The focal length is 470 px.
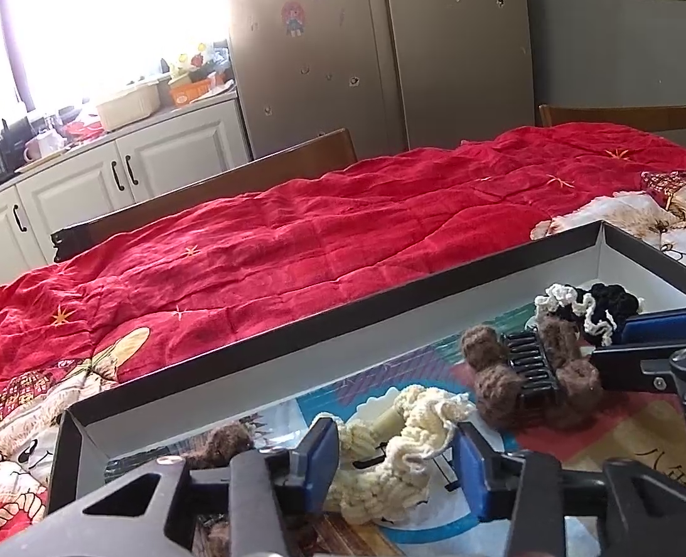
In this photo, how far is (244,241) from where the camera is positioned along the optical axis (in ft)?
1.271

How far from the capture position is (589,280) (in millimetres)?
257

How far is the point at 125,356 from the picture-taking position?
0.294 meters

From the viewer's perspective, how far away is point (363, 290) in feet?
0.990

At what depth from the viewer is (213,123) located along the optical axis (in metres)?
1.540

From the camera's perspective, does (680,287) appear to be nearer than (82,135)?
Yes

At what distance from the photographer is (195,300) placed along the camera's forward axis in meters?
0.342

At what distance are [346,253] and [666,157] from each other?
383mm

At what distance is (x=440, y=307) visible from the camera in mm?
236

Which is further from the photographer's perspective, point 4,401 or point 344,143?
point 344,143

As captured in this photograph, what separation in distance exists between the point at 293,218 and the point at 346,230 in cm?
6.9

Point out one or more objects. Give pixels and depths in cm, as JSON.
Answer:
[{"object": "fridge", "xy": [375, 26], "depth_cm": 118.0}, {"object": "tray", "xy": [293, 352], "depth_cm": 22.2}]

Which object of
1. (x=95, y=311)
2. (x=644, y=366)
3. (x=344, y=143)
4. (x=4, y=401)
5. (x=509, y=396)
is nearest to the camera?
(x=644, y=366)

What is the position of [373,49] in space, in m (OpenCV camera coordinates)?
(0.069, -0.650, 1.213)

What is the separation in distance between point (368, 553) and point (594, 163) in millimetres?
436

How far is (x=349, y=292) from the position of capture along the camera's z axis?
303mm

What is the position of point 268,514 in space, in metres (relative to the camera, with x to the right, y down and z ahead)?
(-0.014, 0.040, 0.073)

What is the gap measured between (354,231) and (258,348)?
7.20 inches
